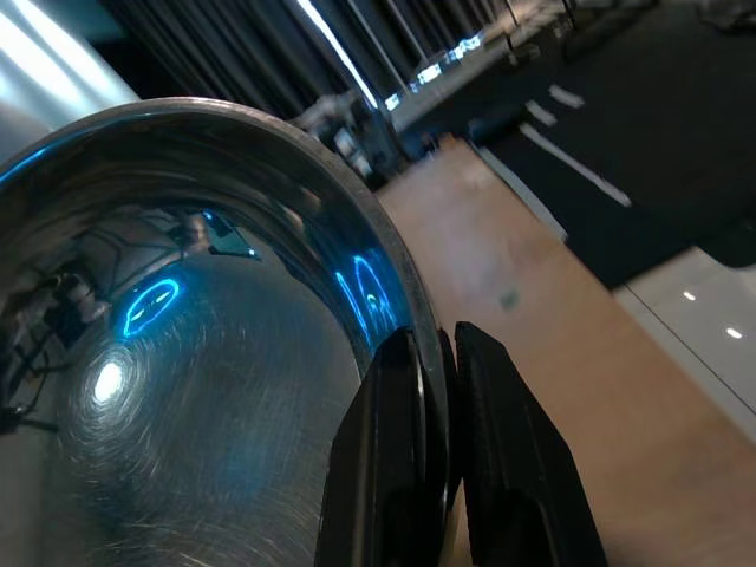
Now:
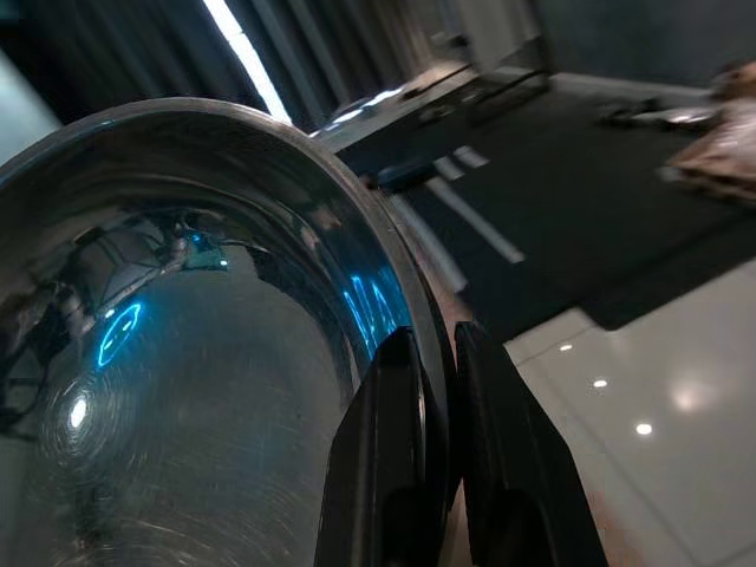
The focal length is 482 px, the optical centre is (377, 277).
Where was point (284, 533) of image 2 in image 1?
moved
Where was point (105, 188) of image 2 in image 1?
moved
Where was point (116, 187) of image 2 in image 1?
moved
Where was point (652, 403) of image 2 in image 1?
out of view
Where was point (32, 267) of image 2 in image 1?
moved
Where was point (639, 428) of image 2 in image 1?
out of view
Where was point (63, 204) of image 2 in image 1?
moved
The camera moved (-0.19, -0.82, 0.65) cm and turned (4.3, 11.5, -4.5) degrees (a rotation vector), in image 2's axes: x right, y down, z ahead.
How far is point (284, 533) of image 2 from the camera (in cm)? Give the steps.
In image 1: it moved, so can't triangulate
Depth by eye ≈ 11.3 cm
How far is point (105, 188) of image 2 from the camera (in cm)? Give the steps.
In image 1: it moved, so can't triangulate
Depth by eye ≈ 14.9 cm
